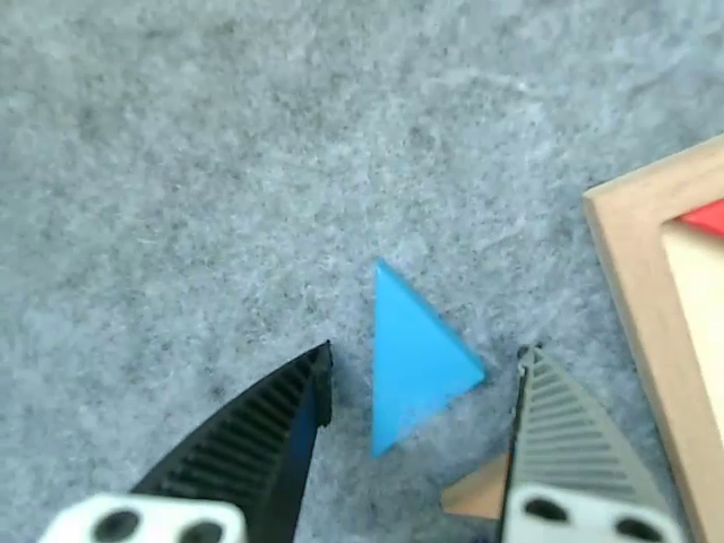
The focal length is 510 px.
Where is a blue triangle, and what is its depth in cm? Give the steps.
Location: (413, 362)
Opposite edges: (373, 358), (481, 358)
Size in pixels = 481 - 373 = 108 px
Real size: about 2.5 cm
Distance = focal length * real size / size in pixels = 510 * 2.5 / 108 = 11.8 cm
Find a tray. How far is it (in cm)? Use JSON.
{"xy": [634, 294], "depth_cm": 10.3}
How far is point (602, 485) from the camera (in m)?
0.078
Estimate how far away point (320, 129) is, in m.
0.106
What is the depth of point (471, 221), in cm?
11.0
